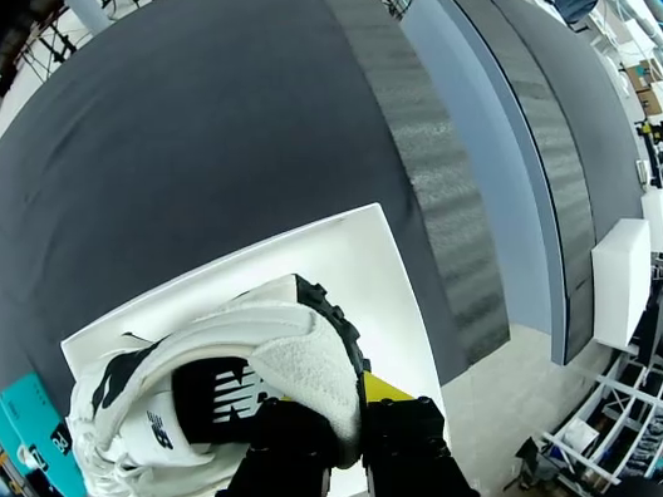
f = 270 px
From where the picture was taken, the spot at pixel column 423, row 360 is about 9 in away.
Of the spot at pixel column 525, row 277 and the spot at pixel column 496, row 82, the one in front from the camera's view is the spot at pixel column 496, row 82.
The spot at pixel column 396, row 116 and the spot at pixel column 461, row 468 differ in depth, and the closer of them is the spot at pixel column 396, row 116.
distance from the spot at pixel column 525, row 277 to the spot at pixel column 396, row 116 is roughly 20 in
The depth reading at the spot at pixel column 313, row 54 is 14 in.
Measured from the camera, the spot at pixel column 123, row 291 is 12 in away.
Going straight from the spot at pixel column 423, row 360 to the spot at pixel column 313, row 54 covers 18 in.
